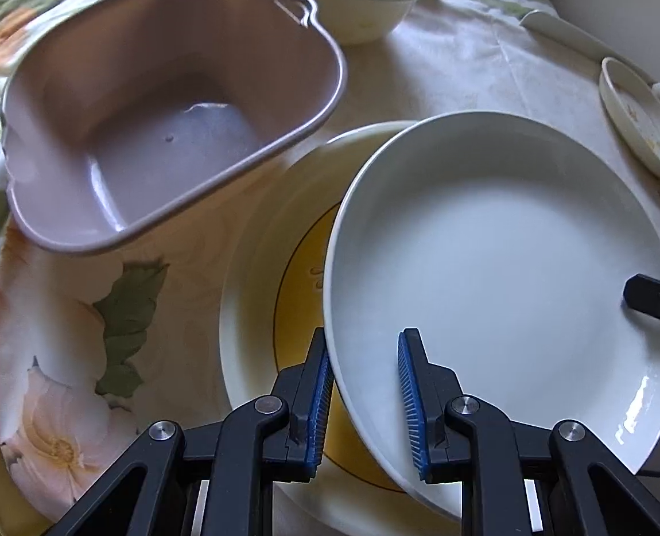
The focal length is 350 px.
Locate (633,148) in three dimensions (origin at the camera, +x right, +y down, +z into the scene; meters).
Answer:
(0.316, -0.123, 0.252)

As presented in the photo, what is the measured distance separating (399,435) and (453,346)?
0.04 meters

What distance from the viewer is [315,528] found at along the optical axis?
0.13 metres

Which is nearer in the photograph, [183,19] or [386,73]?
[183,19]

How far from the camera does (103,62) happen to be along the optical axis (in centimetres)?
14.5

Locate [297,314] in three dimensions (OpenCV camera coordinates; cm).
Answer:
(-1.4, 2.0, 15.3)

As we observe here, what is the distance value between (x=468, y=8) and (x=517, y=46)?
6.2 cm

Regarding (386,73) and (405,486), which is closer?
(405,486)

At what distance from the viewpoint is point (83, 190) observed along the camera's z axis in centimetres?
15.5

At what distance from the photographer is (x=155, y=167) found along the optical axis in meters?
0.17

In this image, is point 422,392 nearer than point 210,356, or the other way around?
point 422,392

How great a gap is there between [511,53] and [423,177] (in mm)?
235

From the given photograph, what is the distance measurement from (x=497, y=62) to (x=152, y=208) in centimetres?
29.0

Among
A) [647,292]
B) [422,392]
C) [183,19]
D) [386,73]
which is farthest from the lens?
[386,73]

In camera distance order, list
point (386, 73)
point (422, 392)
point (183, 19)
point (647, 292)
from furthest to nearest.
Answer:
point (386, 73) → point (183, 19) → point (647, 292) → point (422, 392)

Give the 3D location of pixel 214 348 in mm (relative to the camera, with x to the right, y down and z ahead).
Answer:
(-52, 36, 150)

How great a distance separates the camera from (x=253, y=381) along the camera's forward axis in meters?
0.12

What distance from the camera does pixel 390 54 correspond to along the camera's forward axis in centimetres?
21.9

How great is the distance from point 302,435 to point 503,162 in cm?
14.6

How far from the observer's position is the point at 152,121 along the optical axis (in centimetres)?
17.3

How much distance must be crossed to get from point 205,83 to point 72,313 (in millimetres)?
150

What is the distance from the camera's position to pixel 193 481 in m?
0.07

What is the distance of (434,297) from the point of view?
0.14 metres
